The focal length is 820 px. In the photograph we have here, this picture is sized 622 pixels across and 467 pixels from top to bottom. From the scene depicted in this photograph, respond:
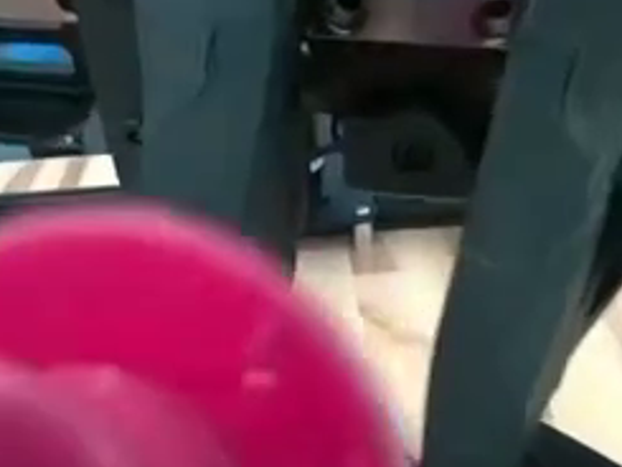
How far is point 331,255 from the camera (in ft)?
1.86

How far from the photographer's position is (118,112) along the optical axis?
113 mm

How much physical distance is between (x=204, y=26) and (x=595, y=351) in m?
0.41

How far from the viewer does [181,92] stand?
8.0 cm

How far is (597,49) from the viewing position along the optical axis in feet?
0.25

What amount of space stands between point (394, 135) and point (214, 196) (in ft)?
0.18

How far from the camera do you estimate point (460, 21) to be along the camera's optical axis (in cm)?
11.0

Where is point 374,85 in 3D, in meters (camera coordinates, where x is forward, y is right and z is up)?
(0.124, 0.009, 0.022)

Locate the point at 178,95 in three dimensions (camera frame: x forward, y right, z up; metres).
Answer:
(0.080, -0.013, 0.013)

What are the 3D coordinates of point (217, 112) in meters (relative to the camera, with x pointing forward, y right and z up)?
(0.078, -0.009, 0.011)

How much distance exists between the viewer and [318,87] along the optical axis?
126 millimetres

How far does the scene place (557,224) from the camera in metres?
0.07

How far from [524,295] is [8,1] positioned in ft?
0.30

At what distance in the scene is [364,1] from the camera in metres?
0.11

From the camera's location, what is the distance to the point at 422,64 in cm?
12.2
